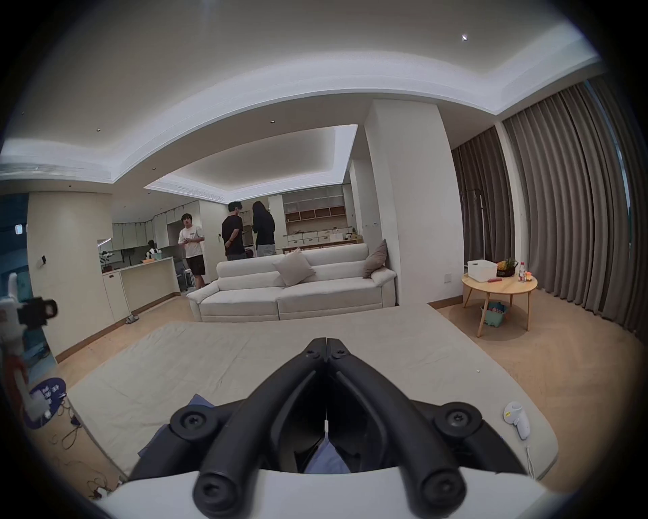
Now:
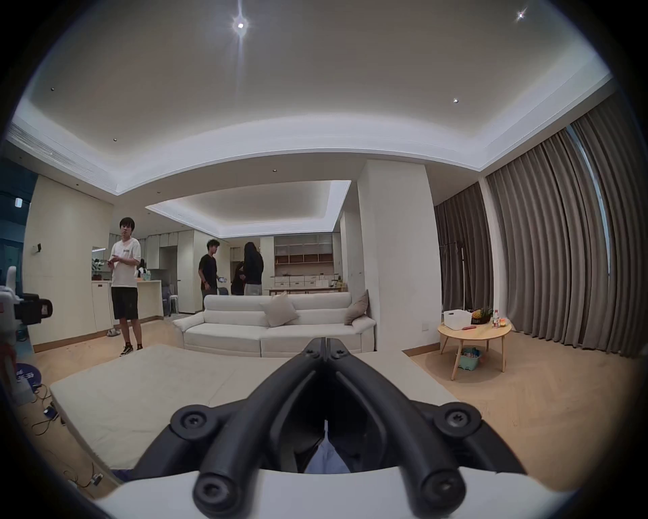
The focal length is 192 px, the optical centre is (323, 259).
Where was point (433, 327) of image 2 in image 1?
[456, 278]
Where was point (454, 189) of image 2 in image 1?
[470, 132]
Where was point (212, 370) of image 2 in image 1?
[224, 342]
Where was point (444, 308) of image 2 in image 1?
[466, 258]
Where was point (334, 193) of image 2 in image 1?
[341, 142]
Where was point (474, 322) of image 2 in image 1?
[499, 274]
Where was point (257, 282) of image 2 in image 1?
[270, 242]
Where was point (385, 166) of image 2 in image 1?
[394, 106]
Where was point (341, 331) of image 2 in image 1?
[360, 285]
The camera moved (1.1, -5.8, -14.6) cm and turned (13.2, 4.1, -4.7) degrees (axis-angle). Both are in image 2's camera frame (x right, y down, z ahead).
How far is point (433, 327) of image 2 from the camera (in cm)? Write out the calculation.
In image 1: (456, 278)
Lens distortion: too large to triangulate
Depth by eye ≈ 197.4 cm
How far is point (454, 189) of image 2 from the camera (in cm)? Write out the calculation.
In image 1: (470, 132)
Lens distortion: too large to triangulate
Depth by eye ≈ 282.6 cm
